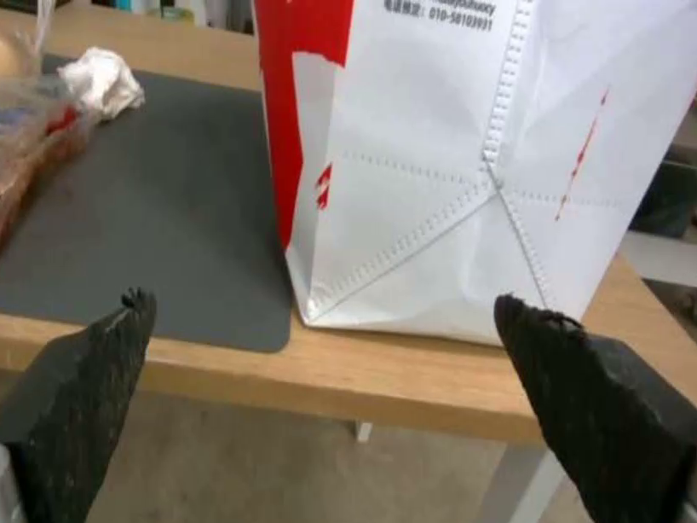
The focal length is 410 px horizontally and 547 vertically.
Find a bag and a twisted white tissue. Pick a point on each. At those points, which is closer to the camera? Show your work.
Bag: pixel (467, 148), depth ~ 24.3 cm
Twisted white tissue: pixel (100, 79), depth ~ 44.7 cm
Comparison: 24.3 < 44.7
Closer: bag
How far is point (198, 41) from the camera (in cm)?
71.3
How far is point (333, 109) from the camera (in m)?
0.237
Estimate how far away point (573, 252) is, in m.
0.269
